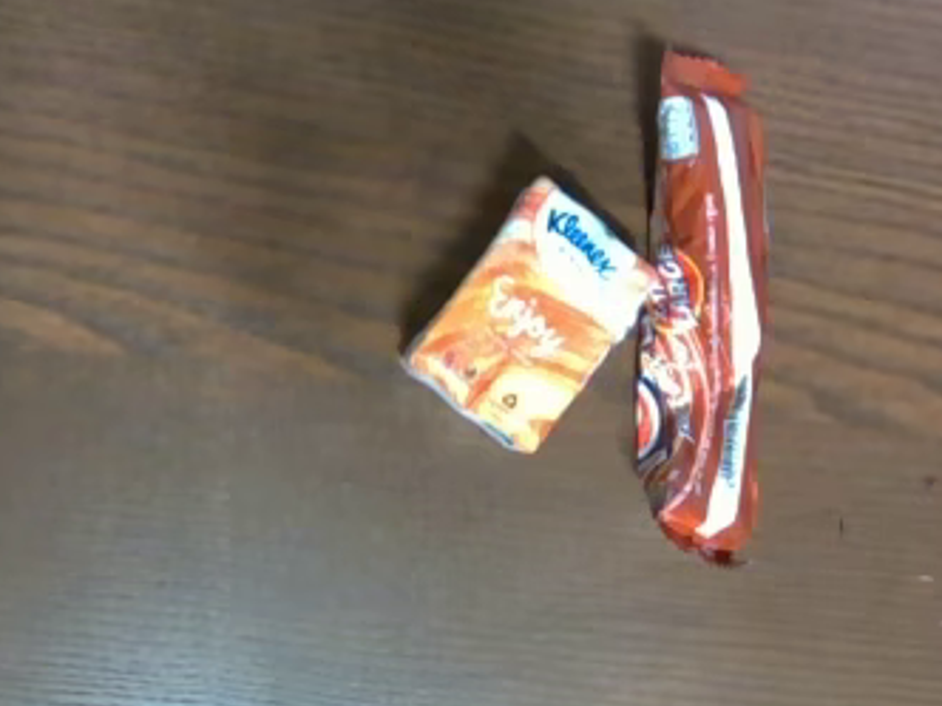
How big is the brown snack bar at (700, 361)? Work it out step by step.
True span ≈ 16.7 cm
Edge pixels: (692, 547), (713, 60)
Span in pixels = sqrt((713 - 692)^2 + (547 - 60)^2) = 487 px
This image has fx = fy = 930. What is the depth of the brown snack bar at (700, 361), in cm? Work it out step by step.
Distance = focal length * true span / span in pixels = 930 * 16.7 / 487 = 31.9 cm
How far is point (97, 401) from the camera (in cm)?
30.1
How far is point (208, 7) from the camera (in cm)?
30.8
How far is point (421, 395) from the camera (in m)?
0.314
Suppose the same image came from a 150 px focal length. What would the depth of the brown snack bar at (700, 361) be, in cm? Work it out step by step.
Distance = focal length * true span / span in pixels = 150 * 16.7 / 487 = 5.1 cm
